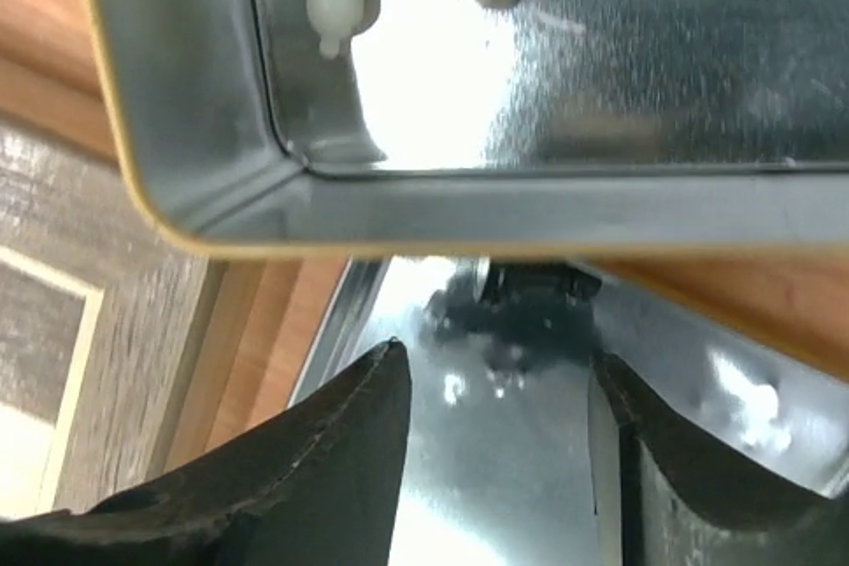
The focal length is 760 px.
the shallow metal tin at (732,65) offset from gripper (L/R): right 4.3 centimetres
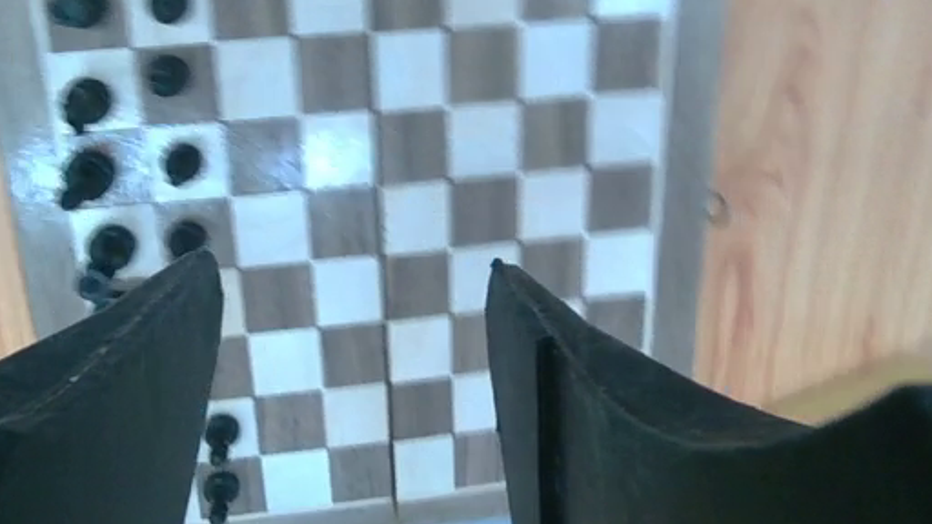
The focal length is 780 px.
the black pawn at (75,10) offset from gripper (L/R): left 10.5 centimetres
